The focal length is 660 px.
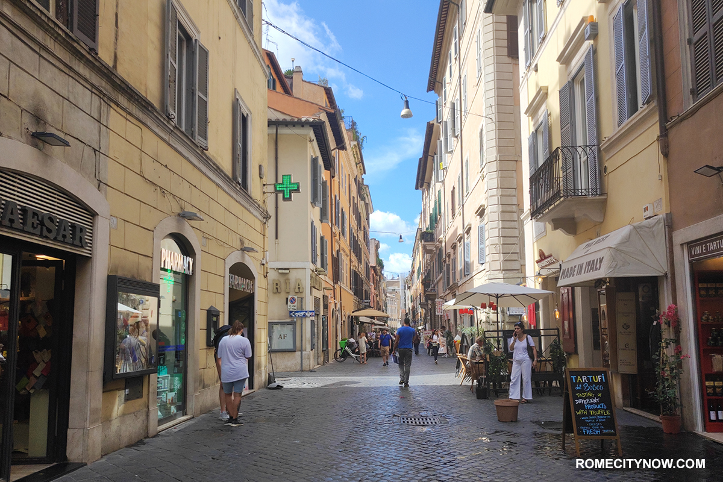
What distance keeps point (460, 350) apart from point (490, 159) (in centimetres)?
672

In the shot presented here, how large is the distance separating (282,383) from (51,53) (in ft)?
42.7

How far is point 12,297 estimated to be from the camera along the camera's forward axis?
20.0 ft

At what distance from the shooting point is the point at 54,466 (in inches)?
265

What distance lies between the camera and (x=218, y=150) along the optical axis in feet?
41.4

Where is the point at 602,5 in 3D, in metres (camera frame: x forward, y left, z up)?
(11.41, -4.18, 4.10)

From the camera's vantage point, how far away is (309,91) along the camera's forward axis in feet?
116

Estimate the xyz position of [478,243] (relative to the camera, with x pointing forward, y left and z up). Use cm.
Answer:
(2459, -437, -8)

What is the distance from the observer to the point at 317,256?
26703mm

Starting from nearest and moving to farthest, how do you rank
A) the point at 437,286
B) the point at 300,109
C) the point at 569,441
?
the point at 569,441, the point at 300,109, the point at 437,286

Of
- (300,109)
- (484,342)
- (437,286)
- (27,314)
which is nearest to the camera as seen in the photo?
(27,314)

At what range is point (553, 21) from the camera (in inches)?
552

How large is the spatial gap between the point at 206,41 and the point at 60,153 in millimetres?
5836

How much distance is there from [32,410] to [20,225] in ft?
6.90

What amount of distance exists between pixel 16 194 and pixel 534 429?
7.14 m

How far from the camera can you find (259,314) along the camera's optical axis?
1602 cm

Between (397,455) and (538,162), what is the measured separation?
10.0 meters

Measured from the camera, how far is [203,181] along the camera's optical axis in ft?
37.7

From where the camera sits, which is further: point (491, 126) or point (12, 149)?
point (491, 126)

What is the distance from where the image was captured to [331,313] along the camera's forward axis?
32750mm

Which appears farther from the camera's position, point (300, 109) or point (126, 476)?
point (300, 109)

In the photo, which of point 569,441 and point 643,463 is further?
point 569,441

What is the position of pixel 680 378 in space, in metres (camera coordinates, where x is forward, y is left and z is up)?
(8.42, -4.09, -1.77)
